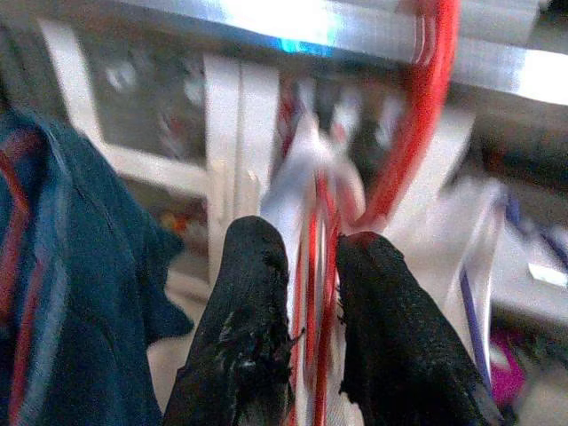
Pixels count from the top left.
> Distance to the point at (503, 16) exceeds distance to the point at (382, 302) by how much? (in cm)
34.3 centimetres
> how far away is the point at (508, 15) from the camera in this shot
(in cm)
41.1 centimetres
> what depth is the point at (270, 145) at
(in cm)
59.4 centimetres
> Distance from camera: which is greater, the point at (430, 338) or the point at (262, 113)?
the point at (262, 113)
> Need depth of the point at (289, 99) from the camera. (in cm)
58.1 centimetres
